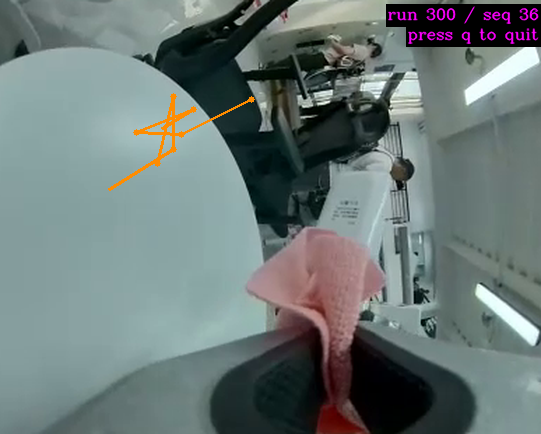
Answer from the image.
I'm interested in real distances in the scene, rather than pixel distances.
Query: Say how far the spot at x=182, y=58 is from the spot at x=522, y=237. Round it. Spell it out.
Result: three hundred nine centimetres
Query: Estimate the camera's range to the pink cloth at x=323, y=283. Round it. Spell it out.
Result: nine centimetres
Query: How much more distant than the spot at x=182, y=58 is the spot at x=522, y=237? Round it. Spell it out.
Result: sixty-eight centimetres
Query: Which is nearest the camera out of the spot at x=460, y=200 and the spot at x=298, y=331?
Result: the spot at x=298, y=331
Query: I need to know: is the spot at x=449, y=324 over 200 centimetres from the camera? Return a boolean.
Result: true
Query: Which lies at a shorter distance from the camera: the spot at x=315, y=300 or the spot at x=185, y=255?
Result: the spot at x=315, y=300
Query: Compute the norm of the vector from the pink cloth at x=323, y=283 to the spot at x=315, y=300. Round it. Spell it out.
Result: one centimetre
